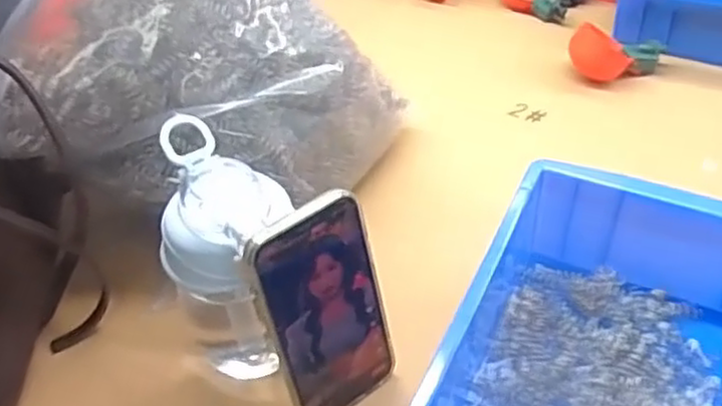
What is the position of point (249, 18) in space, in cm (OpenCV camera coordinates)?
(-7.9, -13.1, 50.2)

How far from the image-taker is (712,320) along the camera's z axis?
48.7 centimetres

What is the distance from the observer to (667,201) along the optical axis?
466 mm

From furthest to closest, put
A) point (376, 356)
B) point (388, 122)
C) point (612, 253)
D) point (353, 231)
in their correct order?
point (388, 122), point (612, 253), point (376, 356), point (353, 231)

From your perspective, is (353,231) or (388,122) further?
(388,122)

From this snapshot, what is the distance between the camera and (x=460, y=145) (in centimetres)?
66.6

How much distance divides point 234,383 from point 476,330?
0.535 feet

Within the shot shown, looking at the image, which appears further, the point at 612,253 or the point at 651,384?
the point at 612,253

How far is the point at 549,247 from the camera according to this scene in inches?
20.77

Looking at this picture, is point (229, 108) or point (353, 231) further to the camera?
point (229, 108)

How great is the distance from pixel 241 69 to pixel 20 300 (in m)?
0.214

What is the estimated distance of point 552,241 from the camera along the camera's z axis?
20.63 inches

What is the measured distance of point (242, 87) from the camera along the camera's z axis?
50.1 cm

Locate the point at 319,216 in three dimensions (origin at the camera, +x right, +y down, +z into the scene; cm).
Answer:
(-2.3, 0.7, 39.1)

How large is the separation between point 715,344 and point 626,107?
0.967ft

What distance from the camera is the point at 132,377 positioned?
477 millimetres

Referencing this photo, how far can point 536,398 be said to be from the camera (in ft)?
1.452

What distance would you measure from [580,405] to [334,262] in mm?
172

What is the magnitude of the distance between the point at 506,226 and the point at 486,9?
504 mm

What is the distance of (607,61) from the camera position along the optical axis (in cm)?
72.5

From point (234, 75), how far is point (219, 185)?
4.52 inches

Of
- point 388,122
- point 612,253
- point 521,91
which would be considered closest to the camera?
point 612,253

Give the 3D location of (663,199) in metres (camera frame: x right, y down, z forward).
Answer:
(0.194, -0.002, 0.466)
